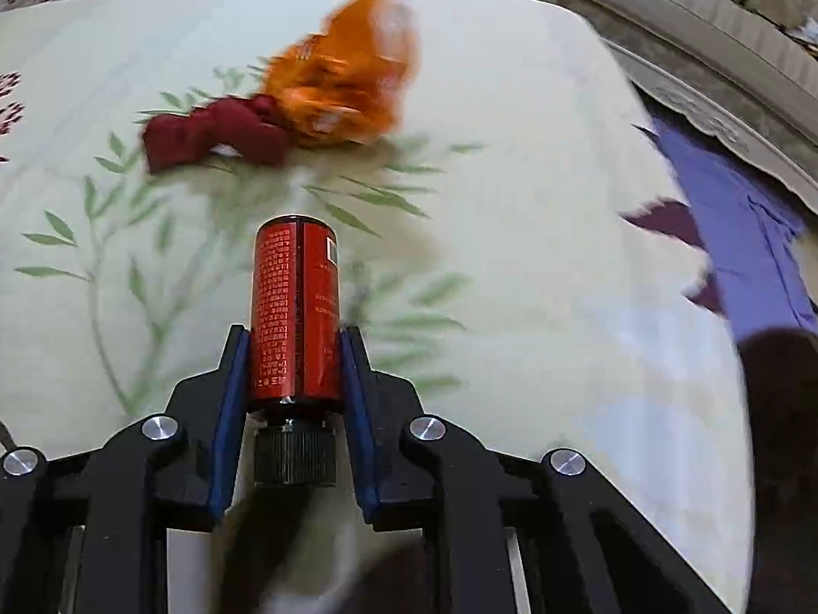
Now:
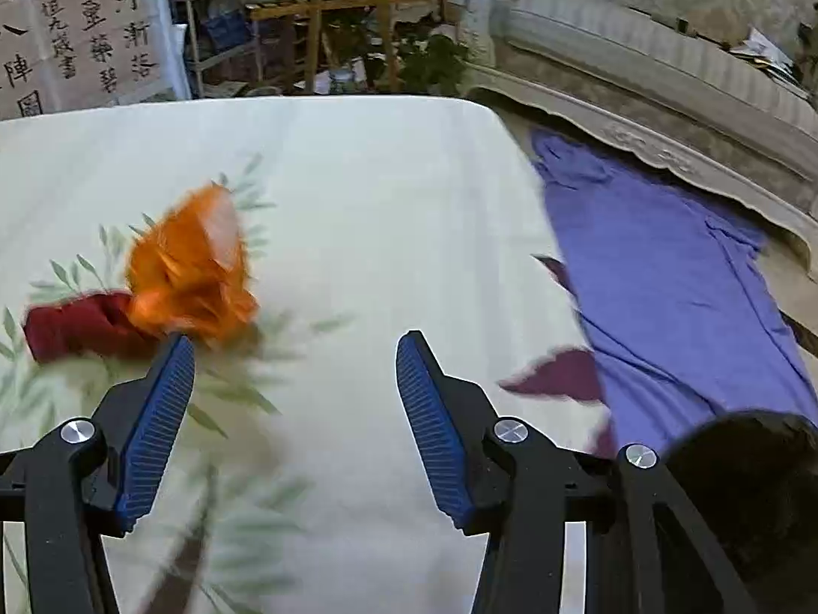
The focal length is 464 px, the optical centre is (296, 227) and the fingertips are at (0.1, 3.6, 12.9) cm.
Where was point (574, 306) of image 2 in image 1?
[673, 171]
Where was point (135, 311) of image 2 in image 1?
[288, 102]
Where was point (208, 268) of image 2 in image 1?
[375, 60]
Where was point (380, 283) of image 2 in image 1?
[506, 123]
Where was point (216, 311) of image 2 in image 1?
[374, 105]
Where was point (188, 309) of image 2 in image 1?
[348, 98]
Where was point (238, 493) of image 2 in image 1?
[391, 289]
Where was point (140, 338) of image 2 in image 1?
[284, 134]
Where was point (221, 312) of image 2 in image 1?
[377, 109]
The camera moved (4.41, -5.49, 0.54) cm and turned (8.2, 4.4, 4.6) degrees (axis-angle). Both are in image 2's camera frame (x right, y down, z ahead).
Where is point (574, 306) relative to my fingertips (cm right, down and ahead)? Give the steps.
Same point in image 1: (673, 171)
Lens distortion: too large to triangulate
Depth by eye ~ 18.9 cm
Right of the camera ~ 13.2 cm
Down from the camera ~ 3.7 cm
Offset = (right, down, depth) - fingertips = (13.2, 3.7, 18.9) - (0.1, 3.6, 12.9) = (13.1, 0.1, 6.0) cm
If I closed now, would that point be between the fingertips? no
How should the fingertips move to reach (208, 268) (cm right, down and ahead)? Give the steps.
Same point in image 1: (375, 60)
Lens distortion: too large to triangulate
Depth by eye ~ 16.6 cm
Right of the camera = (x - centre x) * depth / focal length = (208 - 296) * 16.6 / 464 = -3.1 cm
Down from the camera = (y - centre y) * depth / focal length = (268 - 227) * 16.6 / 464 = 1.5 cm
Offset = (right, down, depth) - fingertips = (-3.1, 1.5, 16.6) - (0.1, 3.6, 12.9) = (-3.2, -2.1, 3.7) cm
If I closed now, would that point be between the fingertips? no
